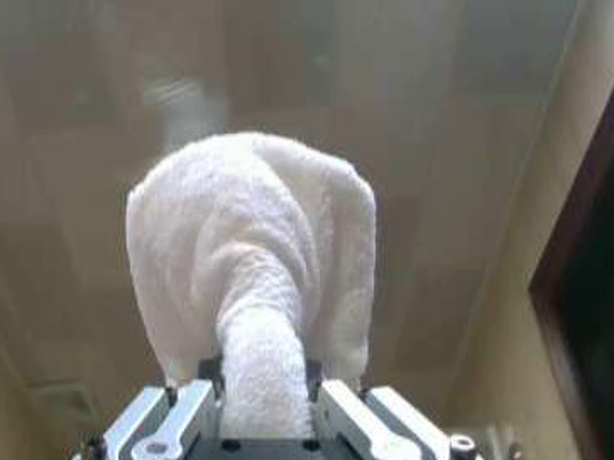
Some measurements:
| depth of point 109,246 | 1.75 m |
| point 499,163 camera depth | 1.71 m |
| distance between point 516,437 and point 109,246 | 1.43 m |
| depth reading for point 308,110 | 1.51 m |
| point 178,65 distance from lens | 1.37 m |
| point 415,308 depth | 2.11 m |
